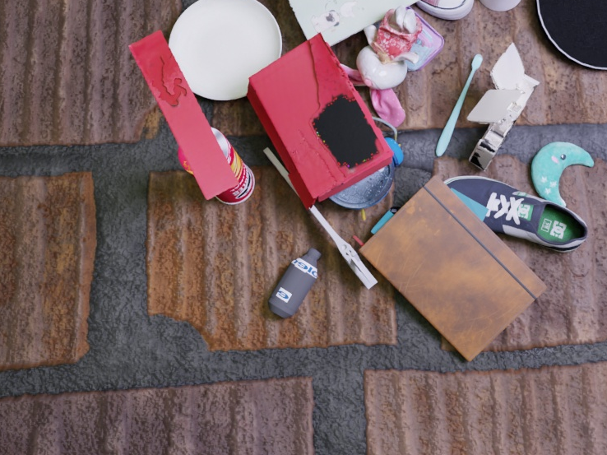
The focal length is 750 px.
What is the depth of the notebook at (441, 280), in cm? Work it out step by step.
Edge pixels: (397, 211), (509, 324)
Actual span across the line of sight ≈ 23.5 cm
Span in pixels = √((509 − 397)² + (324 − 211)²) = 159 px
Depth = focal length × actual span ÷ span in pixels = 750 × 23.5 ÷ 159 = 110.8 cm
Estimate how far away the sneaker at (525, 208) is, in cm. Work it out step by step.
Edge pixels: (444, 180), (587, 237)
Actual span across the line of sight ≈ 23.3 cm
Span in pixels = √((587 − 444)² + (237 − 180)²) = 154 px
Depth = focal length × actual span ÷ span in pixels = 750 × 23.3 ÷ 154 = 113.5 cm
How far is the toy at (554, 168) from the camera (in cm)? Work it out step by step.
Edge pixels: (575, 144), (540, 197)
Actual span across the line of sight ≈ 9.9 cm
Span in pixels = √((575 − 540)² + (197 − 144)²) = 64 px
Depth = focal length × actual span ÷ span in pixels = 750 × 9.9 ÷ 64 = 116.0 cm
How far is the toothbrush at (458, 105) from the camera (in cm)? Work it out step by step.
Edge pixels: (480, 54), (437, 156)
Actual span across the line of sight ≈ 17.8 cm
Span in pixels = √((480 − 437)² + (156 − 54)²) = 111 px
Depth = focal length × actual span ÷ span in pixels = 750 × 17.8 ÷ 111 = 120.3 cm
